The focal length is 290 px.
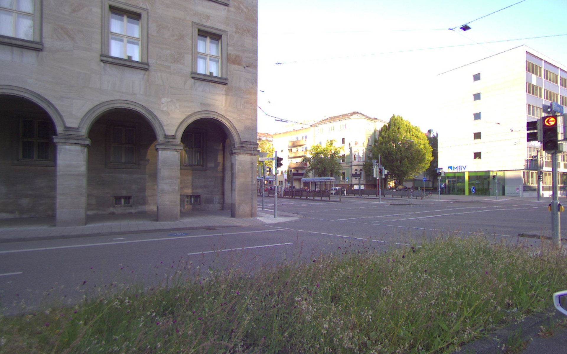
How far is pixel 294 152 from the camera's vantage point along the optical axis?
74288mm

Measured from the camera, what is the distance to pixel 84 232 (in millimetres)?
10157

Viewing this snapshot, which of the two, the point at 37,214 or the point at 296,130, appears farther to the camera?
the point at 296,130

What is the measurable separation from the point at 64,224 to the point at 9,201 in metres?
4.34

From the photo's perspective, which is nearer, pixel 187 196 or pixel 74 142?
pixel 74 142

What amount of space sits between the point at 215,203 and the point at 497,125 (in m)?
50.5

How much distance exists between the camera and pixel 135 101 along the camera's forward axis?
12538mm

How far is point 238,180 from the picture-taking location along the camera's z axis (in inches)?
585

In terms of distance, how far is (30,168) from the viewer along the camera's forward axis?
13.4 m

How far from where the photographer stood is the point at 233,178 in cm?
1480

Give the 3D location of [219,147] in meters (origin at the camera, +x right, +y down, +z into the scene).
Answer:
(-4.08, -1.89, 17.93)

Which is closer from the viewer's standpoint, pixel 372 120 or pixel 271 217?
pixel 271 217

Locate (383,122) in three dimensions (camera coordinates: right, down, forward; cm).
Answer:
(2000, -1115, 5968)

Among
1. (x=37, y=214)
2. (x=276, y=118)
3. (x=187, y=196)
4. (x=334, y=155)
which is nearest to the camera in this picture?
(x=37, y=214)

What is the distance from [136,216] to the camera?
13.6 meters

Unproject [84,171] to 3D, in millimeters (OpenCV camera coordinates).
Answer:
(-8280, -289, 11956)

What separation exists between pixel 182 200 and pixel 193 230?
20.6 ft

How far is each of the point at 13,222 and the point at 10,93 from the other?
4.82 meters

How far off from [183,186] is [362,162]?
49.0m

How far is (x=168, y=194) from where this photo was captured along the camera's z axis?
13.2 meters

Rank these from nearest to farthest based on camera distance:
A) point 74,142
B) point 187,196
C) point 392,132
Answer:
point 74,142 → point 187,196 → point 392,132

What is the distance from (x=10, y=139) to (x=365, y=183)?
2362 inches

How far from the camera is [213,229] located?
1114cm
